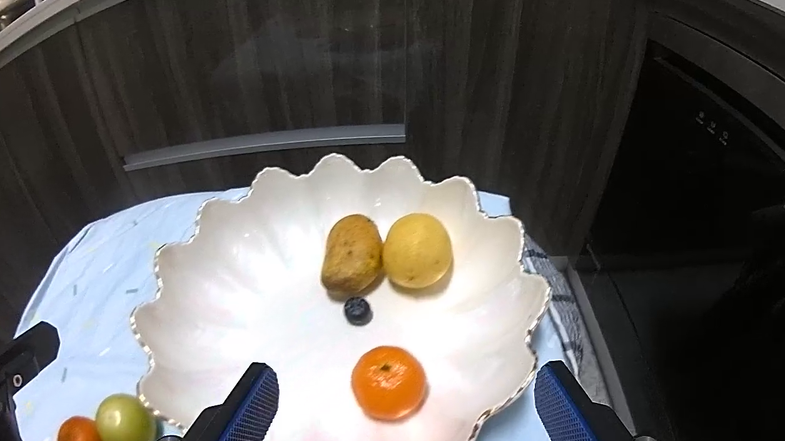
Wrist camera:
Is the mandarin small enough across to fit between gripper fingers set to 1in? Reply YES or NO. NO
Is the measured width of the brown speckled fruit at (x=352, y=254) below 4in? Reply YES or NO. YES
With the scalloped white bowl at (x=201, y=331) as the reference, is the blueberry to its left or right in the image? right
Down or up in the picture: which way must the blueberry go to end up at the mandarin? down
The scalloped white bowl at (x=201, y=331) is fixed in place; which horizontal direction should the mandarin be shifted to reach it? left
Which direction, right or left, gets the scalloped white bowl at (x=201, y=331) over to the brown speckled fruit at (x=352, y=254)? right
